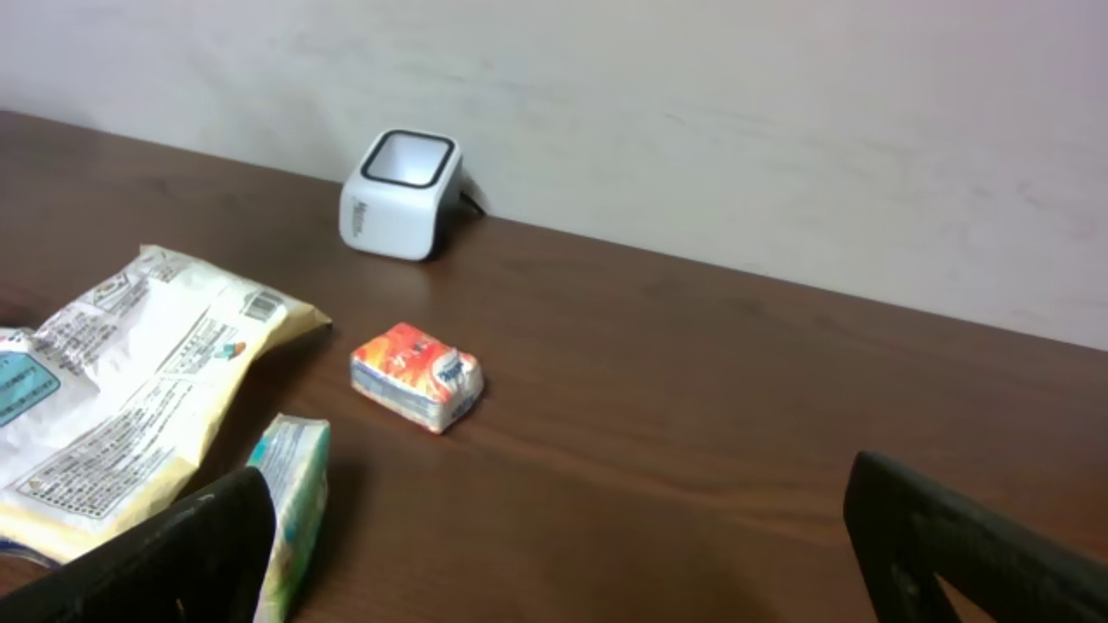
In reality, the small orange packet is 5.2 cm wide.
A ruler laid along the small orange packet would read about 8.0 cm.
